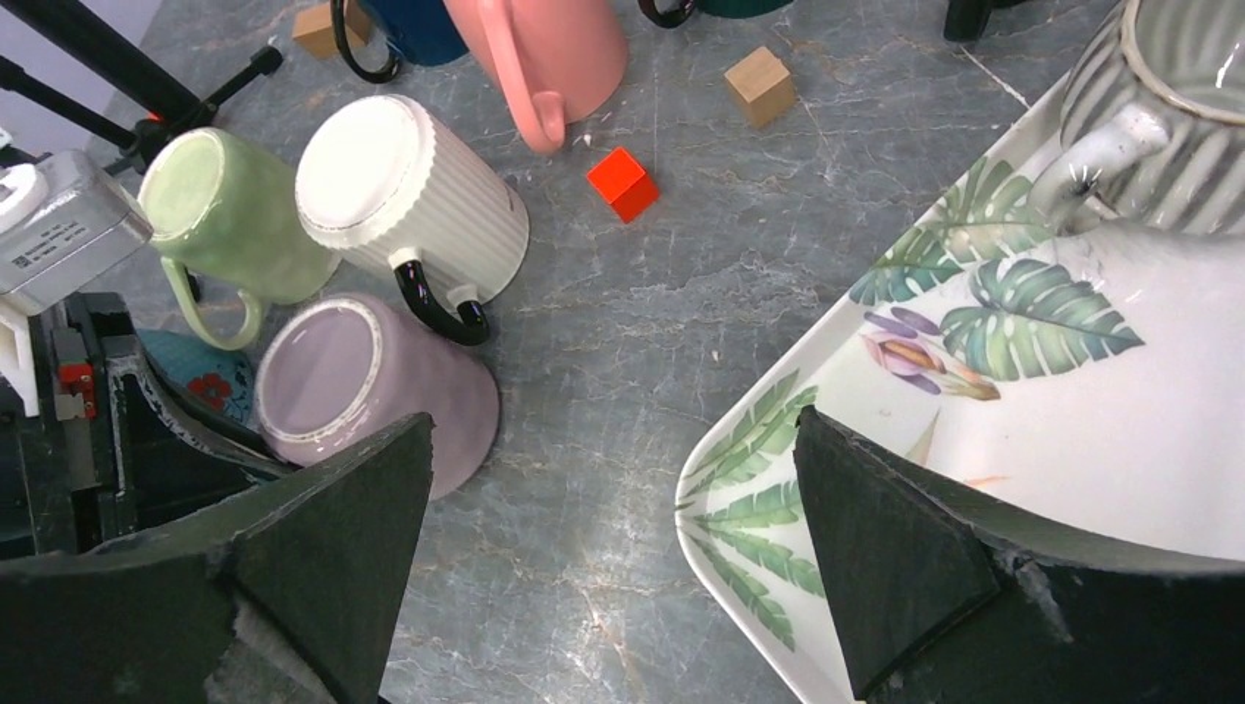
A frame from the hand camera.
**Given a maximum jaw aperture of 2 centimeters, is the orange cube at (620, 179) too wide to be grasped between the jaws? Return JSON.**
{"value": true}

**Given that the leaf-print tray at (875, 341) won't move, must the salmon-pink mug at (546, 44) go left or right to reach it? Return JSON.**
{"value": "right"}

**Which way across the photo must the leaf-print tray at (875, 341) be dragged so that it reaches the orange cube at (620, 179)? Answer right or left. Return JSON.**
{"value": "left"}

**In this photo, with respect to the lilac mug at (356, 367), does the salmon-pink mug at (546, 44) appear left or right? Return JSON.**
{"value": "right"}

